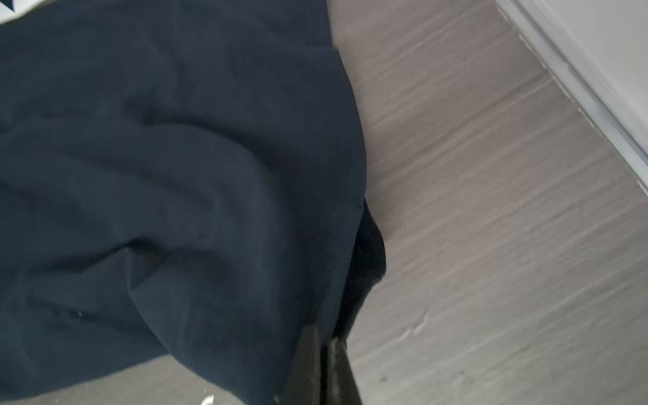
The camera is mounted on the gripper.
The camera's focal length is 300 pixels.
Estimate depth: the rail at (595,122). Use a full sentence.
In camera coordinates, the rail at (595,122) has a depth of 22.2 cm.
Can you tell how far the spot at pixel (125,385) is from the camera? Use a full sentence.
The image puts the spot at pixel (125,385) at a depth of 29.2 cm.
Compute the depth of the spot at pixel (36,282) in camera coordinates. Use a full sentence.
The range from the camera to the spot at pixel (36,282) is 30.3 cm.
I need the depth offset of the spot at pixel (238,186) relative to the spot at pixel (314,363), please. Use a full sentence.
Measured from the camera, the spot at pixel (238,186) sits behind the spot at pixel (314,363) by 18.9 cm.
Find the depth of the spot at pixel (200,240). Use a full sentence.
The spot at pixel (200,240) has a depth from the camera of 27.1 cm.
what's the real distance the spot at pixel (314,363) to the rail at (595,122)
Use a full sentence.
Measured in 3D, the distance from the spot at pixel (314,363) to the rail at (595,122) is 28.0 cm.
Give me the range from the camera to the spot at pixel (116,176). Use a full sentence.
The distance between the camera and the spot at pixel (116,176) comes out to 30.3 cm.
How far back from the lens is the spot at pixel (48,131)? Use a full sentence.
The spot at pixel (48,131) lies at roughly 33.6 cm from the camera.
